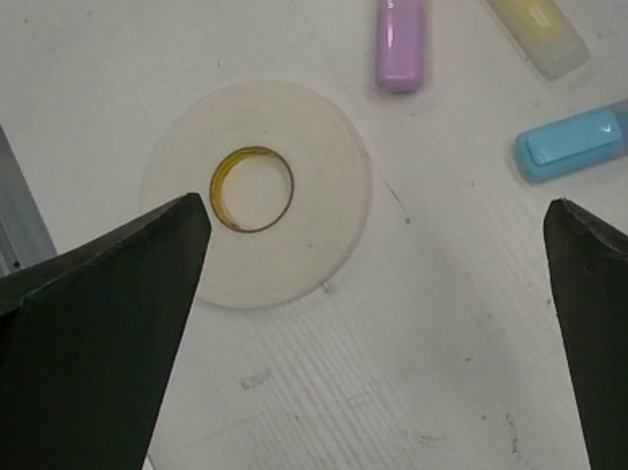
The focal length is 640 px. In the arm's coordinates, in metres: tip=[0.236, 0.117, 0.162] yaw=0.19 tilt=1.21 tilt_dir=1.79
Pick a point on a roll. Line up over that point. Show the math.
Roll: at (258, 192)
Going straight down, the gripper lands at: (418, 282)
Offset right in the image ≈ -0.076 m
Offset up in the image ≈ 0.043 m
Image right, in the arm's axes = (cos(yaw), sin(yaw)) = (cos(0.19), sin(0.19)) = (0.982, 0.189)
Image up, in the arm's axes = (-sin(yaw), cos(yaw)) = (-0.189, 0.982)
Move = offset right * image right + offset up * image up = -0.076 * (0.982, 0.189) + 0.043 * (-0.189, 0.982) = (-0.083, 0.028) m
Goal = tip + move = (0.236, 0.117) + (-0.083, 0.028) = (0.153, 0.145) m
Length of the move = sqrt((-0.083)^2 + 0.028^2) = 0.088 m
Lined up before moving (within 0.02 m)? 0.088 >= 0.02, so no
